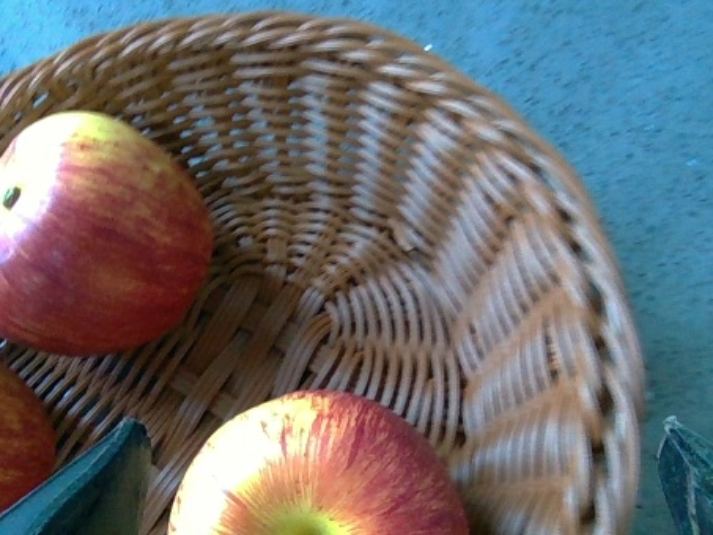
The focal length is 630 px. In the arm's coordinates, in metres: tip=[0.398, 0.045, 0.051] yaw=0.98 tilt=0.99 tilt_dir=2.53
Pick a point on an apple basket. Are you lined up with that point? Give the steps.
Apple basket: pixel (414, 258)
Spot straight below the gripper: (372, 486)
Gap right in the image ≈ 0.023 m
Gap up in the image ≈ 0.097 m
Image right, in the arm's axes = (cos(yaw), sin(yaw)) = (cos(0.98), sin(0.98)) = (0.557, 0.830)
Image up, in the arm's axes = (-sin(yaw), cos(yaw)) = (-0.830, 0.557)
Move = gap right × image right + gap up × image up = 0.023 × (0.557, 0.830) + 0.097 × (-0.830, 0.557) = (-0.068, 0.073) m
New position = tip + move = (0.398, 0.045) + (-0.068, 0.073) = (0.330, 0.118) m
Length of the move = √((-0.068)² + 0.073²) = 0.100 m
Lined up (within 0.02 m)? 0.100 ≥ 0.02, so no
